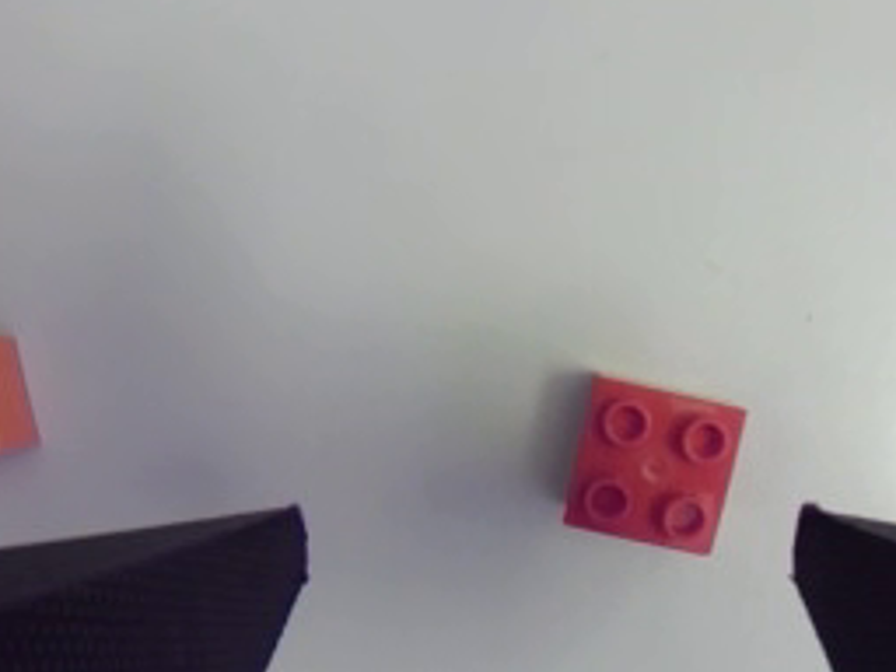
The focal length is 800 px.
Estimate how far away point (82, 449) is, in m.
0.186
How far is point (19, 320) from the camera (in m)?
0.188
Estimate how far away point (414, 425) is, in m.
0.180
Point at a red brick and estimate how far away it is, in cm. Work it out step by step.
Position in the image: (649, 463)
Opposite edges: (577, 448), (727, 483)
Span in the image = √((727 - 577)² + (483 - 448)²) = 154 px
True span ≈ 3.1 cm
Depth = focal length · true span / span in the image = 800 · 3.1 / 154 = 16.1 cm
